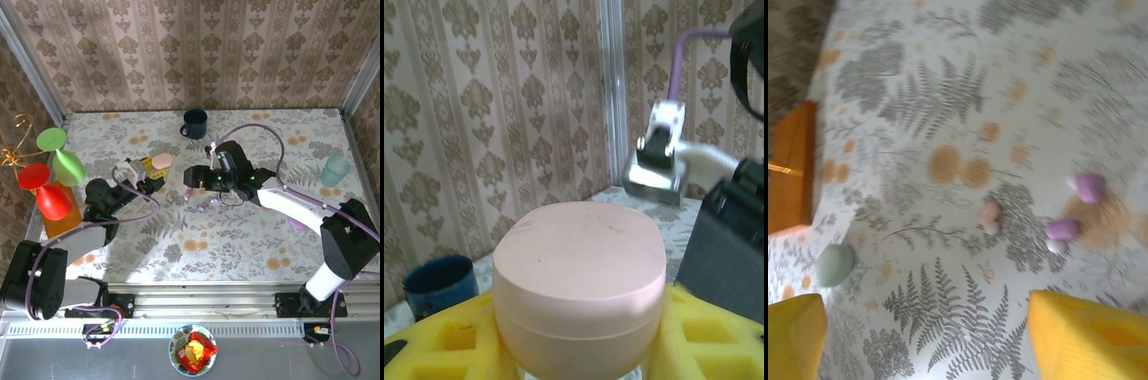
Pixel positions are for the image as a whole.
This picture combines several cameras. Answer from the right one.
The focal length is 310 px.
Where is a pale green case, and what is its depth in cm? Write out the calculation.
Location: (834, 264)
Edge pixels: (820, 287), (847, 245)
Span in pixels = √((847 − 820)² + (287 − 245)²) = 50 px
Actual span ≈ 6.0 cm
Distance = focal length × actual span / span in pixels = 310 × 6.0 / 50 = 37.2 cm
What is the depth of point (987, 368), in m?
0.244
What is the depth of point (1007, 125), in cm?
27.5
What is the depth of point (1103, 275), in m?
0.204
